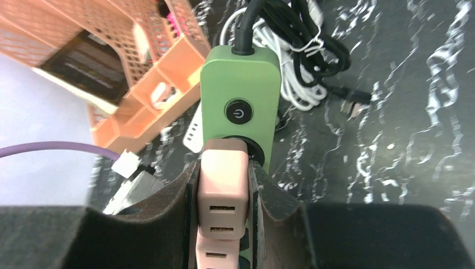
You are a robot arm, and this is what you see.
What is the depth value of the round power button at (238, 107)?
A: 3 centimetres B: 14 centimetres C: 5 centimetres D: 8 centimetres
B

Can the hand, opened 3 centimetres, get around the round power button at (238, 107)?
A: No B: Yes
B

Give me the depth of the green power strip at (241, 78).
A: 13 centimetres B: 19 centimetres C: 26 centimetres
A

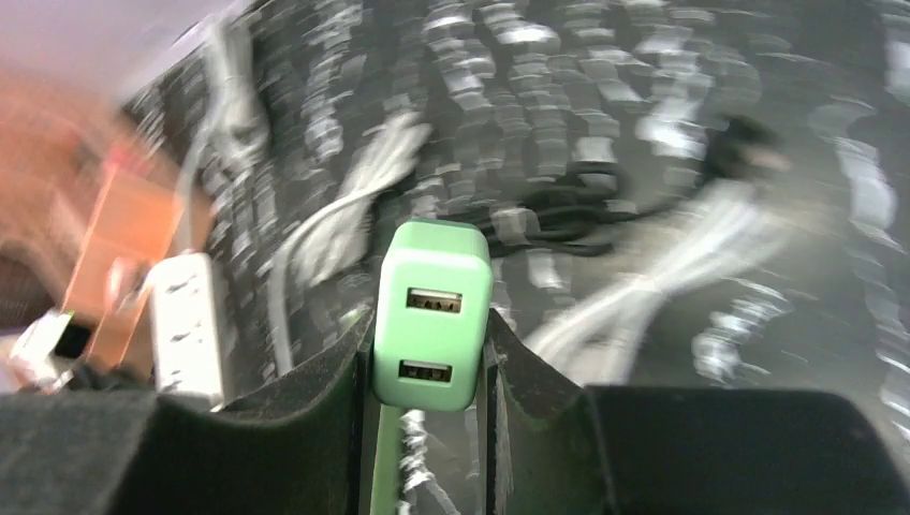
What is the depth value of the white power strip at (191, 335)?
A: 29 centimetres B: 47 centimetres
B

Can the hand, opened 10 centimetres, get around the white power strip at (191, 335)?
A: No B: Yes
B

